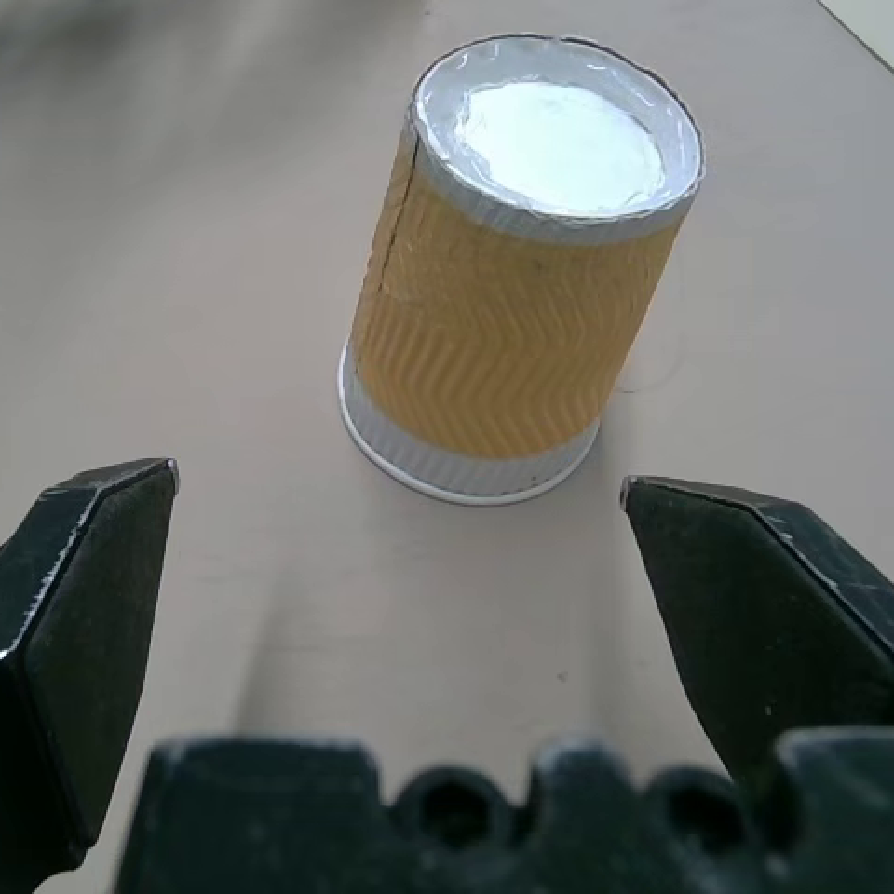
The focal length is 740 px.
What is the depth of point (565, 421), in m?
0.16
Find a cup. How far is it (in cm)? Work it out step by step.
Location: (528, 354)
Endpoints: (411, 488), (594, 44)
Apparent span = sqrt((594 - 411)^2 + (488 - 44)^2) = 480 px
Physical span: about 10.0 cm
Depth = focal length * physical span / apparent span = 740 * 10.0 / 480 = 15.4 cm
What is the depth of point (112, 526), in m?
0.07
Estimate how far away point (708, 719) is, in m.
0.08
